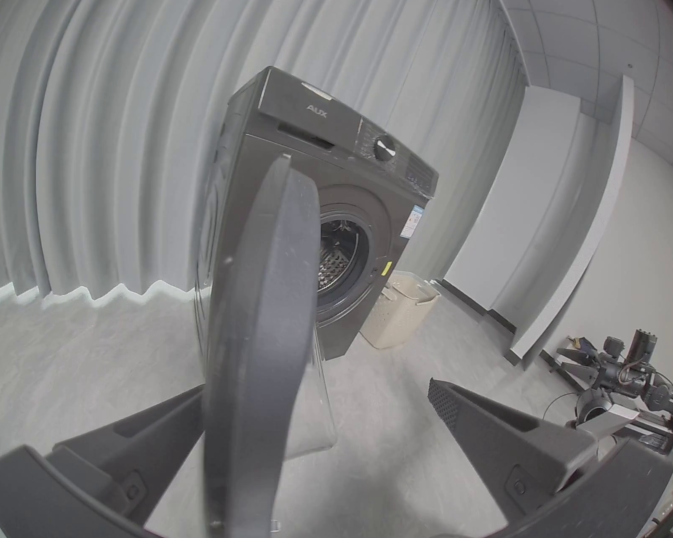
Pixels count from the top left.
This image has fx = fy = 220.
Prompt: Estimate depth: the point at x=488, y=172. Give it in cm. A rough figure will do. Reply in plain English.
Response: Its depth is about 198 cm.

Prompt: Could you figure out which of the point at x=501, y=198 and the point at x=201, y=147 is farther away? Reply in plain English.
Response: The point at x=501, y=198 sits farther back.

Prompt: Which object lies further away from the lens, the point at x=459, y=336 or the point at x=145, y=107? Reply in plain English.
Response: My answer is the point at x=459, y=336.

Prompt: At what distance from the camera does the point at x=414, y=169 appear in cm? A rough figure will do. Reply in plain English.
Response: Roughly 57 cm.

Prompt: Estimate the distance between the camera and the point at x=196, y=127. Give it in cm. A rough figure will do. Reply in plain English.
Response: Roughly 59 cm from the viewpoint.

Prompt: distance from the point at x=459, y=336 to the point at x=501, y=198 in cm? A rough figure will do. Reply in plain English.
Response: 173 cm

